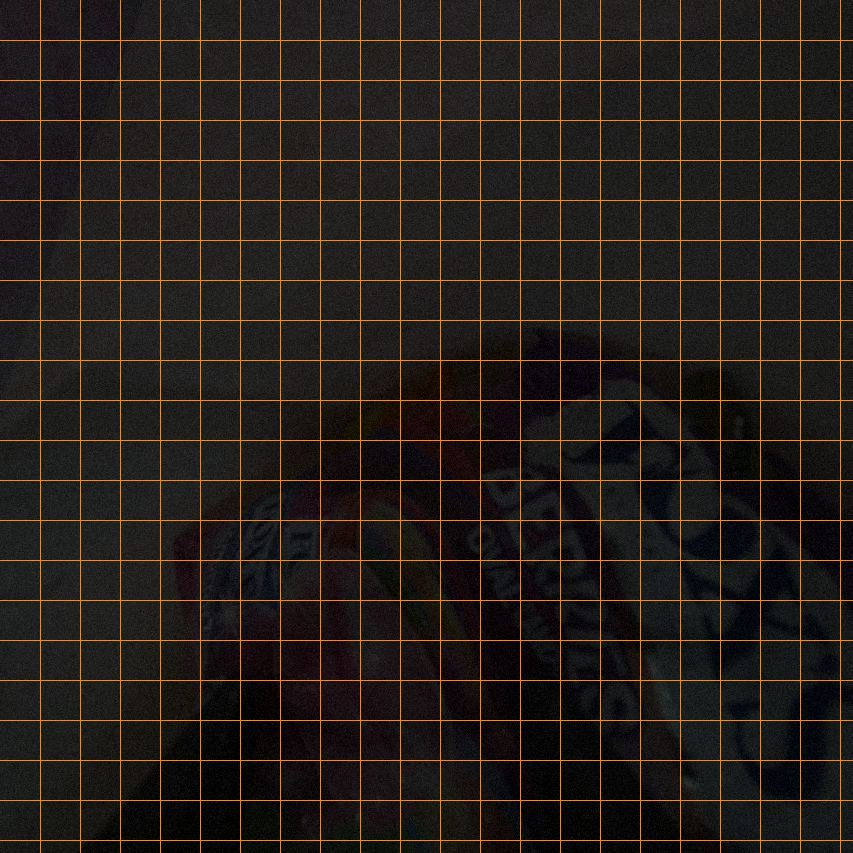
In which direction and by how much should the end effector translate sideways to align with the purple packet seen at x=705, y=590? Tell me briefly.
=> Estimate: 5.7 centimetres to the right.
